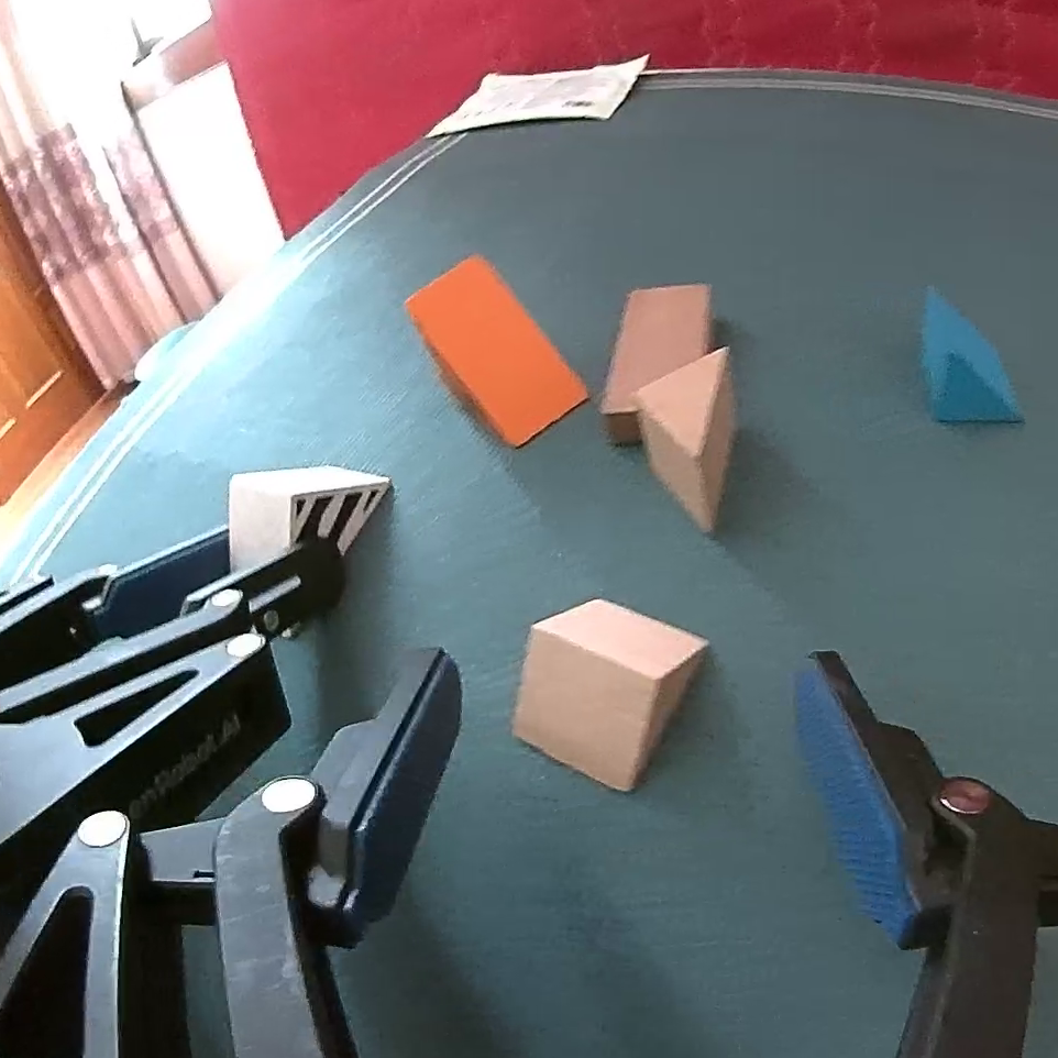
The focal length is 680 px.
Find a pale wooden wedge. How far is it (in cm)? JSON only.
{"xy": [606, 691], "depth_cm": 12.7}
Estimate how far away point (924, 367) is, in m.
0.185
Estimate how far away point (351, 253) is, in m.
0.327
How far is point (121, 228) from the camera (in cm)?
138.5
